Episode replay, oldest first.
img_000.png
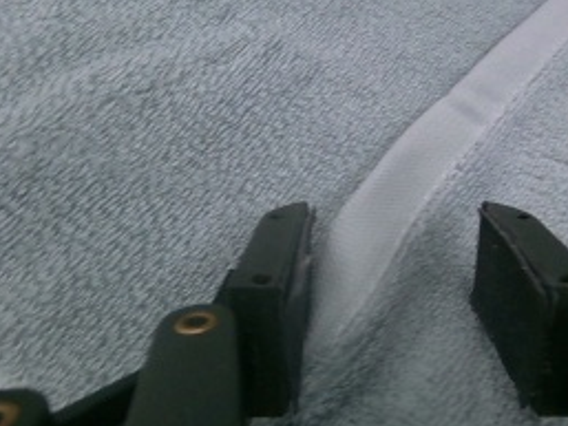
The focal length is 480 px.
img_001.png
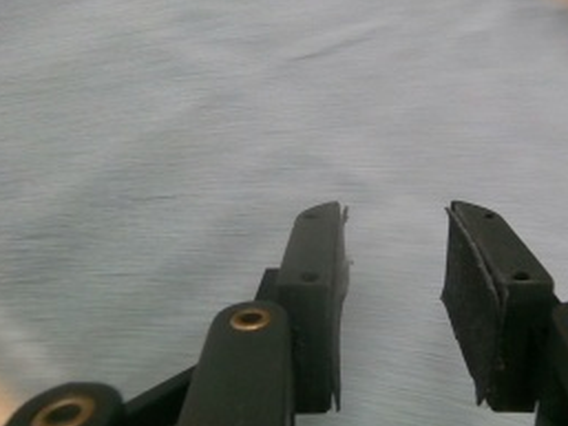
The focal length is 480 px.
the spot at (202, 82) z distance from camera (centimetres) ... 20.6
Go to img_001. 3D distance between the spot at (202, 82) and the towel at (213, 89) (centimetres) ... 0.6
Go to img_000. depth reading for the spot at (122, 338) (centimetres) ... 10.0
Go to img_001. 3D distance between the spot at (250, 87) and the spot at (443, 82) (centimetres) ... 9.8
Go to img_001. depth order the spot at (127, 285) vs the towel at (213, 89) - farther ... towel at (213, 89)
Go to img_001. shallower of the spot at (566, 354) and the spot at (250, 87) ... spot at (566, 354)
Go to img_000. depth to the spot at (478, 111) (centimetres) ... 15.5
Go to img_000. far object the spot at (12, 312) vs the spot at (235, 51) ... spot at (235, 51)
